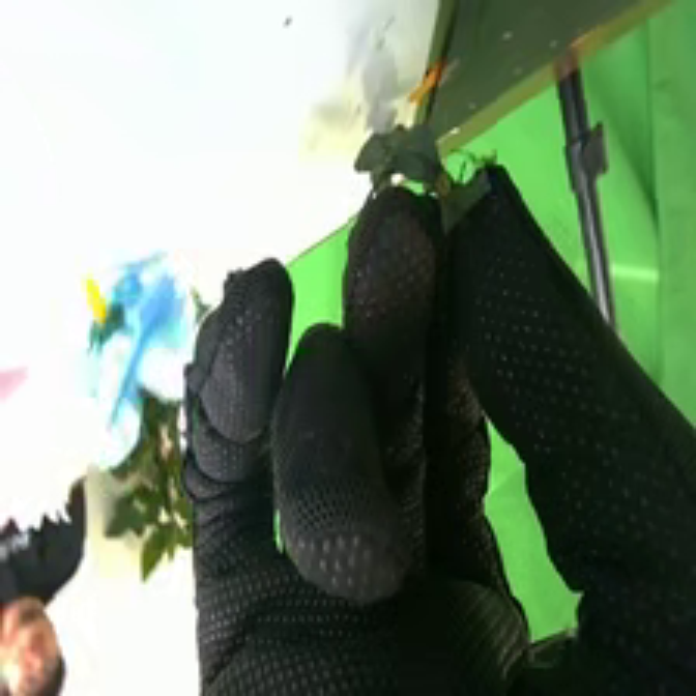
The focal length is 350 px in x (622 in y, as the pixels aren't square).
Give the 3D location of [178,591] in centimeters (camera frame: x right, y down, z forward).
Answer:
(-153.2, 122.9, 309.3)

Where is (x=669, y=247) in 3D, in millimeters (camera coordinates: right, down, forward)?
(987, -173, 1080)

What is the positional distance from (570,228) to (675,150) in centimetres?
33.0

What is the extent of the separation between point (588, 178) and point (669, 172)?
1040 millimetres

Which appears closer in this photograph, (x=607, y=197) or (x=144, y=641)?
(x=607, y=197)

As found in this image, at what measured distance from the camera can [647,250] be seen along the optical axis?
1.090m

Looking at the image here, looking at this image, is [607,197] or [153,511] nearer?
[607,197]

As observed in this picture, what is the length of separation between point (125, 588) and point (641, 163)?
3420mm

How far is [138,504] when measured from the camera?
2743 millimetres

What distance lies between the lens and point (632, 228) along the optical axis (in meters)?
1.086

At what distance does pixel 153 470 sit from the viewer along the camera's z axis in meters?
2.791

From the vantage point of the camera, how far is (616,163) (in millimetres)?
1071

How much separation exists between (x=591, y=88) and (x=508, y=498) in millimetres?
748

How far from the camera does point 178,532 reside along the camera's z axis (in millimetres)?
2859

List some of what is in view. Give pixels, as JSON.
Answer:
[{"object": "green sprig", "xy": [399, 153]}]

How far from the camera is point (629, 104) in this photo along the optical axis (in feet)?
3.466

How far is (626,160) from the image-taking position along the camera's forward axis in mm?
1070
